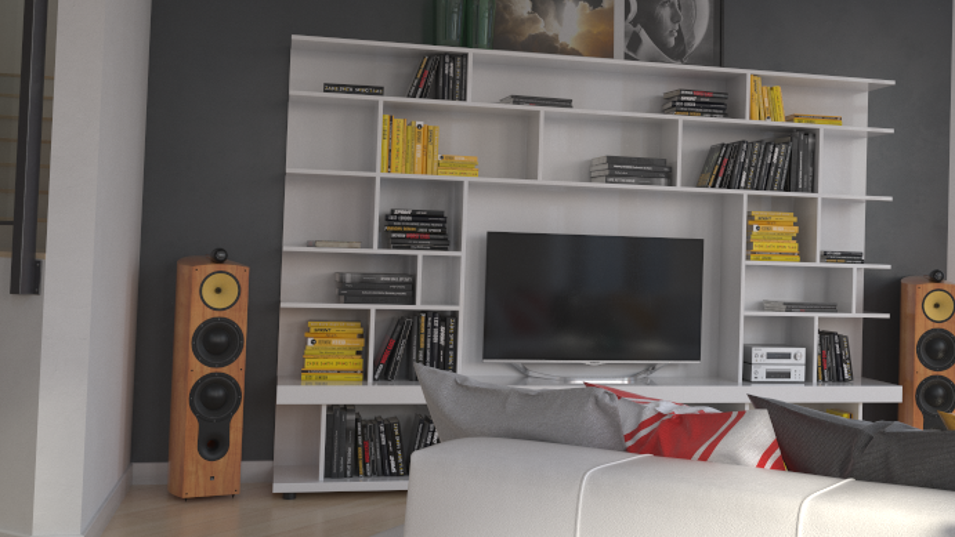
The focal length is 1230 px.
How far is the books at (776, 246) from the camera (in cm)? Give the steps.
Opposite edges: (749, 246), (798, 247)
Physical size ≈ 25.2 cm
Size in pixels = √((798 − 749)² + (247 − 246)²) = 49 px
Distance = focal length × physical size / size in pixels = 1230 × 25.2 / 49 = 632.6 cm
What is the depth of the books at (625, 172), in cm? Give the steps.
Opposite edges: (589, 167), (672, 172)
Physical size ≈ 41.1 cm
Size in pixels = √((672 − 589)² + (172 − 167)²) = 83 px
Distance = focal length × physical size / size in pixels = 1230 × 41.1 / 83 = 609.1 cm
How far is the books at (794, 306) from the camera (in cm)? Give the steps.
Opposite edges: (761, 305), (837, 307)
Physical size ≈ 39.1 cm
Size in pixels = √((837 − 761)² + (307 − 305)²) = 76 px
Distance = focal length × physical size / size in pixels = 1230 × 39.1 / 76 = 632.8 cm
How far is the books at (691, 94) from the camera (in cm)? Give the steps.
Opposite edges: (664, 93), (727, 94)
Physical size ≈ 32.1 cm
Size in pixels = √((727 − 664)² + (94 − 93)²) = 63 px
Distance = focal length × physical size / size in pixels = 1230 × 32.1 / 63 = 626.7 cm
